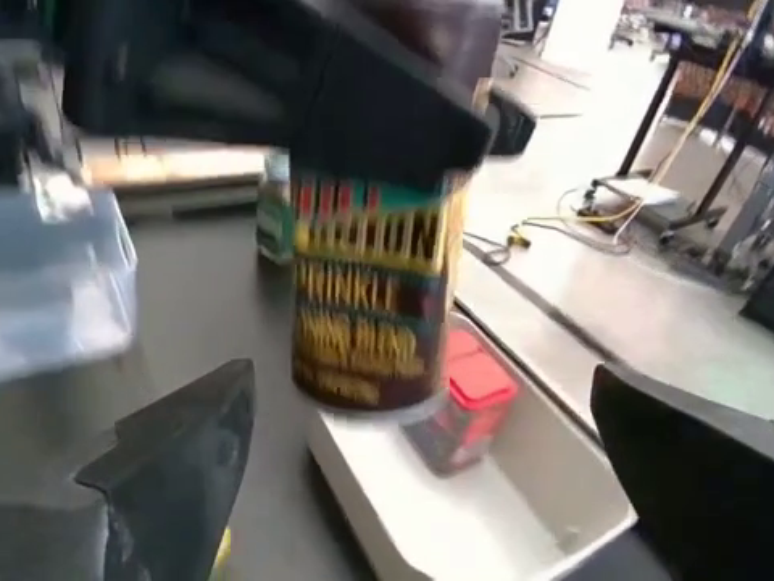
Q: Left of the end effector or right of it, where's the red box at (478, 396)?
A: Right, no doubt.
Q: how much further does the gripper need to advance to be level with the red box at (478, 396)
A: 20.7 centimeters in the pointing direction.
